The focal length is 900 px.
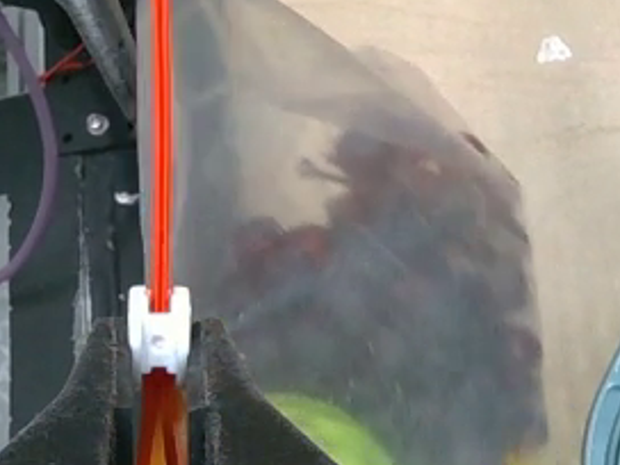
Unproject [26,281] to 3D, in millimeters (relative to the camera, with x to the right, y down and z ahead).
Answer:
(-169, 29, 518)

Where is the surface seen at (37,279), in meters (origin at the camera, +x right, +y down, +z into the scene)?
(-0.162, 0.028, 0.517)

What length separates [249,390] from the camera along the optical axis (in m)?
0.108

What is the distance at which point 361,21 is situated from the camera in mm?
539

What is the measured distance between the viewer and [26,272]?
52.0cm

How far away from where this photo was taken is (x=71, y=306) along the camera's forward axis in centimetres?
50.9

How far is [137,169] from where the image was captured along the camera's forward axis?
0.512 metres

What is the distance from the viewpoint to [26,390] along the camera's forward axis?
49.8 cm

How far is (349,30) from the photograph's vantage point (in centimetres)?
53.8

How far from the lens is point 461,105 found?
51.4 cm

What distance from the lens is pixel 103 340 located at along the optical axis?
125 millimetres

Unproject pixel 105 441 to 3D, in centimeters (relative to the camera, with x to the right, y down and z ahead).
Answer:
(-2.1, 2.1, 8.9)

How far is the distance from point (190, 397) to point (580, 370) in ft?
1.278

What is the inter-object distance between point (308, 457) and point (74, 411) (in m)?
0.028
